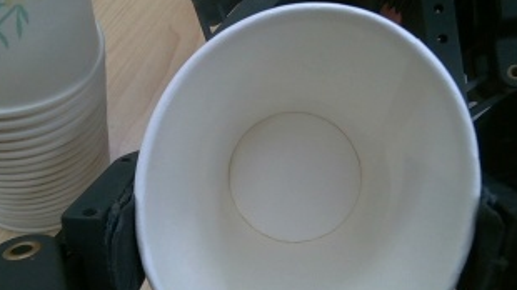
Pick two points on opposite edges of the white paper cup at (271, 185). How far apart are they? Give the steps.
Actual size: about 7.3 cm
Opposite edges: (135, 187), (479, 182)
Size in the image = sqrt((479 - 135)^2 + (187 - 182)^2) = 344 px
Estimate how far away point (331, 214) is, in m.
0.134
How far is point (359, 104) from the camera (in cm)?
10.1
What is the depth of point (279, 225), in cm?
13.9
